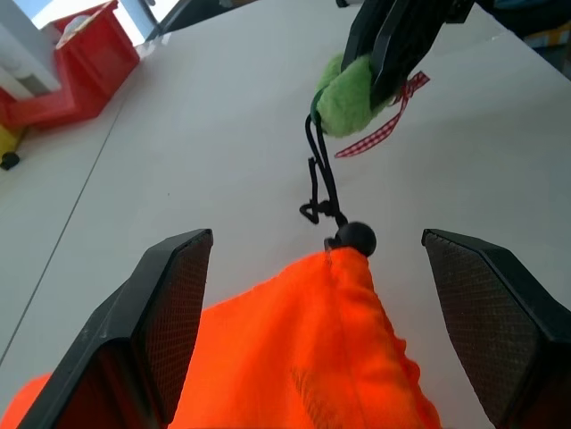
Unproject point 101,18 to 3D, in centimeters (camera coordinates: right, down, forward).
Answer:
(-23.0, -24.6, 43.9)

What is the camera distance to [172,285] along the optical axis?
7.1cm

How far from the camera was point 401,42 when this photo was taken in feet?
0.471

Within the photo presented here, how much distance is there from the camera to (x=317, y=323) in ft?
0.379

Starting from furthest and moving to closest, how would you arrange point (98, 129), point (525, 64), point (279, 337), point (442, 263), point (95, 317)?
point (98, 129) > point (525, 64) > point (279, 337) > point (442, 263) > point (95, 317)

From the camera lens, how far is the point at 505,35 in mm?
270

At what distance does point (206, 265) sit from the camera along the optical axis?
9.9 centimetres

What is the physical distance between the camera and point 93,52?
42.4 centimetres

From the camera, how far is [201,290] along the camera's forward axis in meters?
0.092

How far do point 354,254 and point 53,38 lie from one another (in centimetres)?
56.9

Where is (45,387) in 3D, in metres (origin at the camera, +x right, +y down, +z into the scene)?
(-0.036, 0.026, 0.053)

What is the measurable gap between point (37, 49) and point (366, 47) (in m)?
0.390

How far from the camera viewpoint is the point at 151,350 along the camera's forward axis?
61 millimetres

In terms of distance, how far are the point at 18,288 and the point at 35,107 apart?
0.252 meters

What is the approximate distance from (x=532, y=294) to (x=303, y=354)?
2.71 inches

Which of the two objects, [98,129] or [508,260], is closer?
[508,260]
